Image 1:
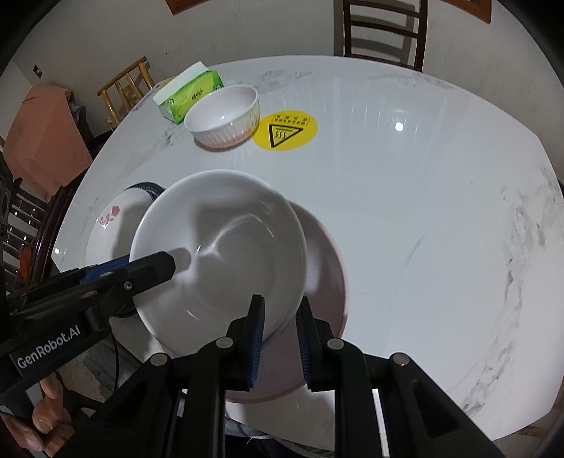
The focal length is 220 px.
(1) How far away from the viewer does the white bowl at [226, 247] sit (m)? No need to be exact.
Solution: 0.17 meters
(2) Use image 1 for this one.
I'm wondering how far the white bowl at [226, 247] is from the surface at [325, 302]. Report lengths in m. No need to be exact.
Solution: 0.09 meters
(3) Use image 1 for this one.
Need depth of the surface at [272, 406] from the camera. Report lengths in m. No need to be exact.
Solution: 0.17 meters
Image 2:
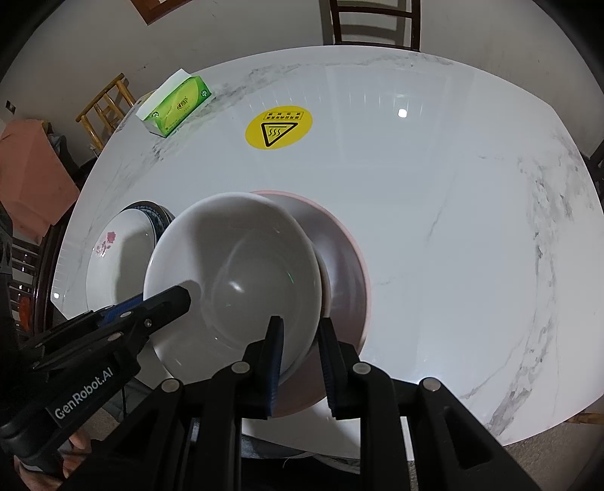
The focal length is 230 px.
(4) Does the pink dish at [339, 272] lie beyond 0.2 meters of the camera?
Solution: no
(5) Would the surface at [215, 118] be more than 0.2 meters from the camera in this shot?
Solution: yes
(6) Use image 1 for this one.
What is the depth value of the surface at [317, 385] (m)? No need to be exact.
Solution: 0.06 meters
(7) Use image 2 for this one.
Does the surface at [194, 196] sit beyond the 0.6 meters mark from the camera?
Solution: no
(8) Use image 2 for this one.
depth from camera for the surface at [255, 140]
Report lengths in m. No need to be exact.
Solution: 0.29 meters
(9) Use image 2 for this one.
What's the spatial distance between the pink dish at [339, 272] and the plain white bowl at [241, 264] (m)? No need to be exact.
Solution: 0.07 meters
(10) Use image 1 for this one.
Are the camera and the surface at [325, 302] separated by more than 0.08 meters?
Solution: yes
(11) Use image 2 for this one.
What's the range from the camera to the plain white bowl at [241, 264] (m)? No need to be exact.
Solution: 0.16 meters
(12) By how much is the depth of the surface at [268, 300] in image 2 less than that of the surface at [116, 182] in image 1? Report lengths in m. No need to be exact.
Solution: 0.19 meters
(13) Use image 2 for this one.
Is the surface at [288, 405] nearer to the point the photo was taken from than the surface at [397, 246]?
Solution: yes
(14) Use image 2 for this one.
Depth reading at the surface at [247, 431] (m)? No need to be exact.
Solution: 0.18 meters
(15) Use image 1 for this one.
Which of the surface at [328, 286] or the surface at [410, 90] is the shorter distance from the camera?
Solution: the surface at [328, 286]
